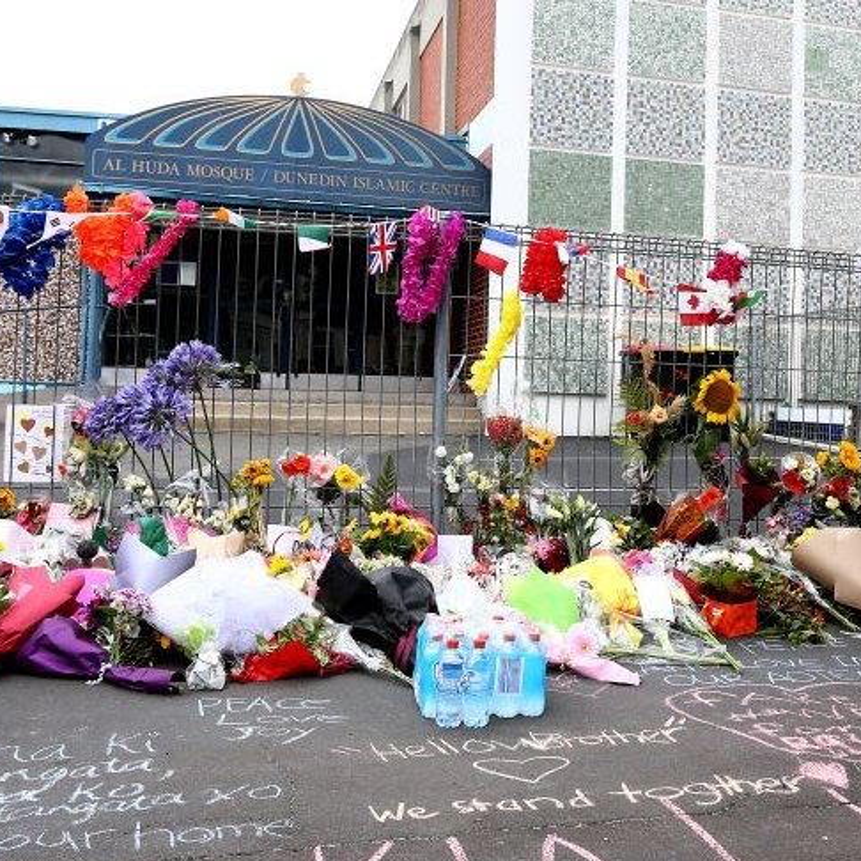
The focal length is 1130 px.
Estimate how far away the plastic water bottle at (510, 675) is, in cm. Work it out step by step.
Endpoints: (508, 632), (506, 718)
Real size: about 37.0 cm
Size in pixels = sqrt((508 - 506)^2 + (718 - 632)^2) = 86 px
Distance = focal length * real size / size in pixels = 1130 * 37.0 / 86 = 486.2 cm
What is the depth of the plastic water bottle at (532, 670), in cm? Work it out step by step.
Endpoints: (532, 634), (533, 717)
Real size: about 36.0 cm
Size in pixels = sqrt((533 - 532)^2 + (717 - 634)^2) = 83 px
Distance = focal length * real size / size in pixels = 1130 * 36.0 / 83 = 490.1 cm
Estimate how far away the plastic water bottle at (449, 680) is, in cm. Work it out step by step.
Endpoints: (449, 643), (449, 728)
Real size: about 35.7 cm
Size in pixels = 728 - 643 = 85 px
Distance = focal length * real size / size in pixels = 1130 * 35.7 / 85 = 474.6 cm
